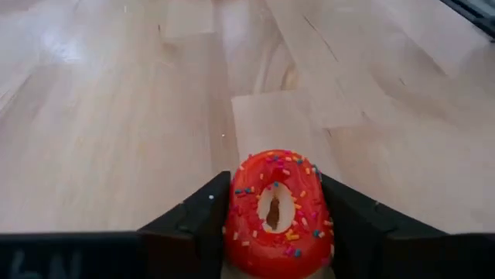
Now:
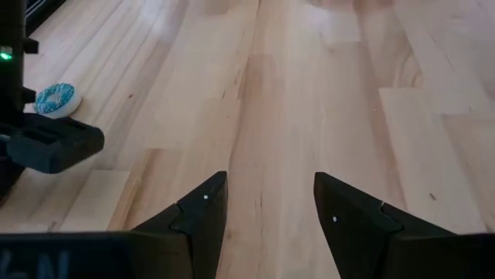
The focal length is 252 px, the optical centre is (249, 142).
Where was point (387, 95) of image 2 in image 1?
[243, 106]
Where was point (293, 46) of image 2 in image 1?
[112, 46]
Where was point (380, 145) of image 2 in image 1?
hidden
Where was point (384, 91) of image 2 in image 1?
[240, 100]
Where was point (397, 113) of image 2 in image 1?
[257, 136]
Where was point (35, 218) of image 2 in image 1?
out of view
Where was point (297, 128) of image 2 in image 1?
[71, 193]
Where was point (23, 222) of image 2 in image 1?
out of view
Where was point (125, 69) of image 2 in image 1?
out of view
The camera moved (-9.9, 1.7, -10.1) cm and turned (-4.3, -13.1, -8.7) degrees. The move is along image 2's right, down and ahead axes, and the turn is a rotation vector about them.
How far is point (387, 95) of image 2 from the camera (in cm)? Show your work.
Same point in image 1: (243, 106)
Lens distortion: small
Without the rotation = (243, 106) rotated by (4.3, 13.1, 8.7) degrees = (309, 89)
Disparity in x = 309 − 387 = -78 px
Pixels from centre = 309 − 249 = 60 px
Depth = (focal length × move right − pixels from centre × move ahead) / disparity = (252 × (-9.9) − 60 × (-10.1)) / (-78) = (-2494.8 − (-606)) / (-78) = -1888.8 / (-78) = 24.2 cm
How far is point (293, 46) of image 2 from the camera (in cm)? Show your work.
Same point in image 1: (112, 46)
Lens distortion: small
Without the rotation = (112, 46) rotated by (4.3, 13.1, 8.7) degrees = (192, 18)
Disparity in x = 192 − 293 = -101 px
Pixels from centre = 192 − 249 = -57 px
Depth = (focal length × move right − pixels from centre × move ahead) / disparity = (252 × (-9.9) − (-57) × (-10.1)) / (-101) = (-2494.8 − 575.7) / (-101) = -3070.5 / (-101) = 30.4 cm
